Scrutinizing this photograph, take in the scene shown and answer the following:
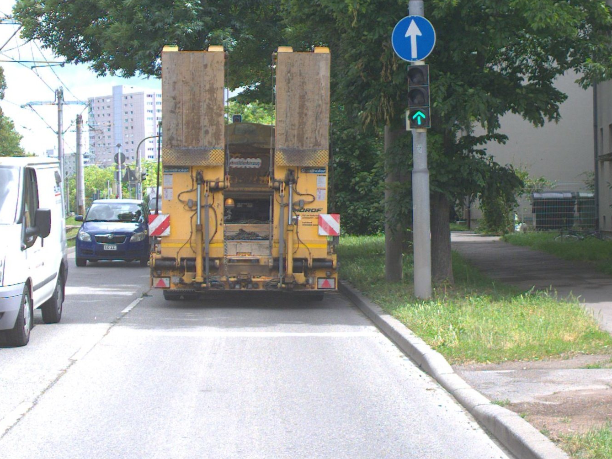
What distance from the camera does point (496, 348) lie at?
14.6 metres

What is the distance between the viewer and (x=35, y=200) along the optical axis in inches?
654

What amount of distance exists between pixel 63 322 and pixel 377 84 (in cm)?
579

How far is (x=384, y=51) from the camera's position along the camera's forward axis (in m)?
21.4

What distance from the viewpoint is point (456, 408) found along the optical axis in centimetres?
1153

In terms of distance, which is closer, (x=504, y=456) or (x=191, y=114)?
(x=504, y=456)

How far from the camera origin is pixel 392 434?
1032 cm

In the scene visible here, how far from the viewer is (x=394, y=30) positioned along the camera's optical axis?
69.3 ft

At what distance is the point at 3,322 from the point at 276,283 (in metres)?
5.83

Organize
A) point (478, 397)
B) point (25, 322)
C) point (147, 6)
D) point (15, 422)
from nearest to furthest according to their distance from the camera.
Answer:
point (15, 422), point (478, 397), point (25, 322), point (147, 6)

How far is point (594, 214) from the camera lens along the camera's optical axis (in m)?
51.7

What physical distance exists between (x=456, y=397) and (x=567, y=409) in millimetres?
1287

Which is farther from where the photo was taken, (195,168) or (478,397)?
(195,168)

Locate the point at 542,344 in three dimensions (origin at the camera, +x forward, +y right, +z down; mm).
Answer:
(15079, 2269, 1091)

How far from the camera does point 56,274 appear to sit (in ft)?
55.8

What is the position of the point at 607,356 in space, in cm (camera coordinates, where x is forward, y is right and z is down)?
(1442, 275, 115)

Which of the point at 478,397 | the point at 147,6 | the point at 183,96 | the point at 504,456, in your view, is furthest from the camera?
the point at 147,6

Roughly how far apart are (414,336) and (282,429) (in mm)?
5784

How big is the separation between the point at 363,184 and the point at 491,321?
3365cm

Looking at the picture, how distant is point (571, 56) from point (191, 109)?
5308 millimetres

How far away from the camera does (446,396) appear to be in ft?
39.8

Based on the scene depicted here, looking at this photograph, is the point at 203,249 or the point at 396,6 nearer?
the point at 203,249

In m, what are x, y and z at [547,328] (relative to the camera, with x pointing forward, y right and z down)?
(15.85, 2.43, 0.99)
